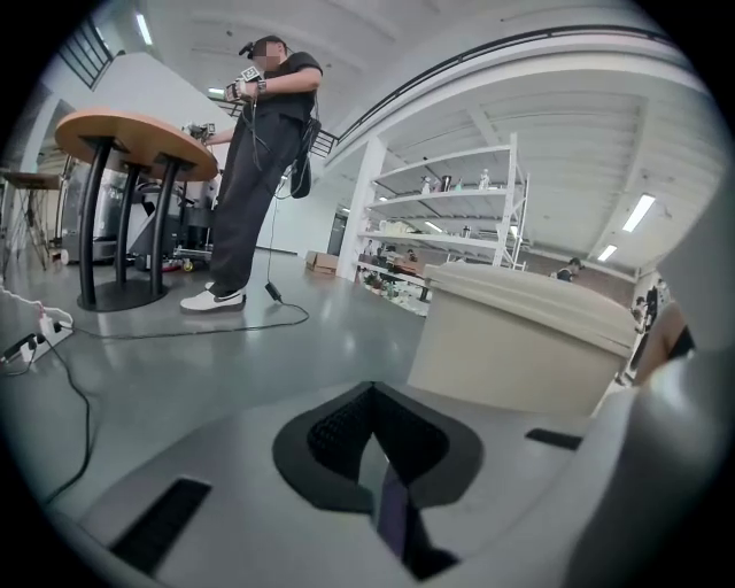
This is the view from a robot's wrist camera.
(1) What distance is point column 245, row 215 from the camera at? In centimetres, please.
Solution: approximately 63.1 centimetres
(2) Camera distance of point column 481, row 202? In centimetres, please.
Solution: approximately 126.2 centimetres
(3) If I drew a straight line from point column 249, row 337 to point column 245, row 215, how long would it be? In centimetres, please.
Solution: approximately 52.8 centimetres
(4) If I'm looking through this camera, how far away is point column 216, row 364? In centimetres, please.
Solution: approximately 40.6 centimetres
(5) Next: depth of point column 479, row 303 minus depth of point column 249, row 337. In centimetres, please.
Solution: approximately -42.7 centimetres
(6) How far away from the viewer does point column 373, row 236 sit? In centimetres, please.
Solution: approximately 219.8 centimetres
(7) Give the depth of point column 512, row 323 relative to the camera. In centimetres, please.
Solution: approximately 14.8 centimetres
